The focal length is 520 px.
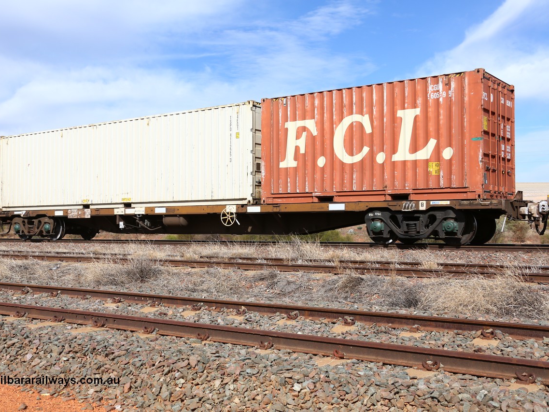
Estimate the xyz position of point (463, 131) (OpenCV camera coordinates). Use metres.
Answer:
(3.99, -1.58, 11.01)

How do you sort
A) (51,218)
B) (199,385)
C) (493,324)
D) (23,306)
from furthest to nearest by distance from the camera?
1. (51,218)
2. (23,306)
3. (493,324)
4. (199,385)

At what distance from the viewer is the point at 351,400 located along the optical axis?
3446mm

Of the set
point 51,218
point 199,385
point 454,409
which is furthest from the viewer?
point 51,218

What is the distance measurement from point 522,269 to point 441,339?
4.20 metres

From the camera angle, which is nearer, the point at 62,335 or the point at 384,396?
the point at 384,396

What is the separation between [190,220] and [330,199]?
14.9ft

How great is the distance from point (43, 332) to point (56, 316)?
29.2 inches

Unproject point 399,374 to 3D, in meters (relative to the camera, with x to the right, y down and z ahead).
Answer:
(0.90, 1.22, 3.78)

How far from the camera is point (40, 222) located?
1759cm

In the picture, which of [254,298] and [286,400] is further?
[254,298]

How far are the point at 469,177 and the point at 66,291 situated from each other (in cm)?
813

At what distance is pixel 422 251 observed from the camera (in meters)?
11.5

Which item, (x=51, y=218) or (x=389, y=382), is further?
(x=51, y=218)

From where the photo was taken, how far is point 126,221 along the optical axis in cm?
1608

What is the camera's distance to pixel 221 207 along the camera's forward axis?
1369 centimetres

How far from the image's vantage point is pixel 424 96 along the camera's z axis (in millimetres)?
11342

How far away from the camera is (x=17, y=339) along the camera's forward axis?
501 centimetres

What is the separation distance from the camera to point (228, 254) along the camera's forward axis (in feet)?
39.9

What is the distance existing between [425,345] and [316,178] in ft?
26.8

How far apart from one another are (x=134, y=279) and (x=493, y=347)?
19.6 ft

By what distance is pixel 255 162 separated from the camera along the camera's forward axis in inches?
524

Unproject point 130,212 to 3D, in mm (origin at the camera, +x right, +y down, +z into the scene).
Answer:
(-4238, 184, 15121)
